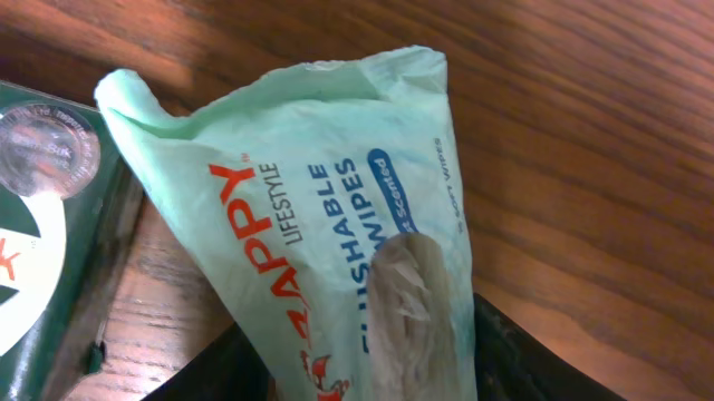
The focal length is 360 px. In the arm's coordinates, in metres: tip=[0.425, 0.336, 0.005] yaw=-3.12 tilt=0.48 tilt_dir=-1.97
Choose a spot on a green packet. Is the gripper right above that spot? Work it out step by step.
Green packet: pixel (306, 170)
Going straight down, the gripper lands at: (353, 331)
Offset right in the picture ≈ -0.014 m
Offset up in the picture ≈ 0.039 m
Picture right, in the arm's axes = (cos(yaw), sin(yaw)) = (cos(-3.12), sin(-3.12)) = (-1.000, -0.022)
Picture up, in the arm's axes = (-sin(yaw), cos(yaw)) = (0.022, -1.000)
Move = offset right × picture right + offset up × picture up = -0.014 × (-1.000, -0.022) + 0.039 × (0.022, -1.000) = (0.015, -0.039) m
New position = tip + move = (0.425, 0.336) + (0.015, -0.039) = (0.440, 0.297) m
Distance to move = √(0.015² + (-0.039)²) = 0.042 m
Lined up (within 0.02 m)? 0.042 ≥ 0.02, so no
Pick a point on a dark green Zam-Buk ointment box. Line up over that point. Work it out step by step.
Dark green Zam-Buk ointment box: pixel (70, 189)
Going straight down, the gripper lands at: (353, 331)
Offset right in the picture ≈ -0.056 m
Offset up in the picture ≈ 0.035 m
Picture right, in the arm's axes = (cos(yaw), sin(yaw)) = (cos(-3.12), sin(-3.12)) = (-1.000, -0.022)
Picture up, in the arm's axes = (-sin(yaw), cos(yaw)) = (0.022, -1.000)
Move = offset right × picture right + offset up × picture up = -0.056 × (-1.000, -0.022) + 0.035 × (0.022, -1.000) = (0.057, -0.034) m
New position = tip + move = (0.425, 0.336) + (0.057, -0.034) = (0.482, 0.302) m
Distance to move = √(0.057² + (-0.034)²) = 0.066 m
Lined up to begin with (within 0.02 m)? 0.066 ≥ 0.02, so no
